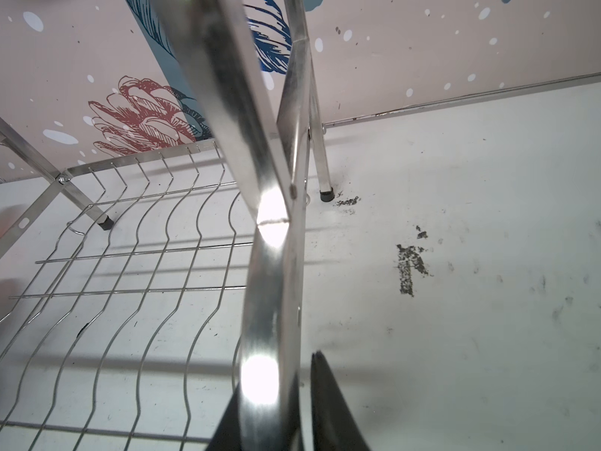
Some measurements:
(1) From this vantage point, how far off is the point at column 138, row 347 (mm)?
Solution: 231mm
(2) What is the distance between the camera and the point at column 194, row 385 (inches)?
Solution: 8.0in
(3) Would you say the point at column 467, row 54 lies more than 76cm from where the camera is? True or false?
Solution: false
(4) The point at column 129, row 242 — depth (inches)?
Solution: 12.4in
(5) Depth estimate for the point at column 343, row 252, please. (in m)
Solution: 0.249m
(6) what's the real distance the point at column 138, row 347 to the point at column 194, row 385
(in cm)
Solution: 7.2cm
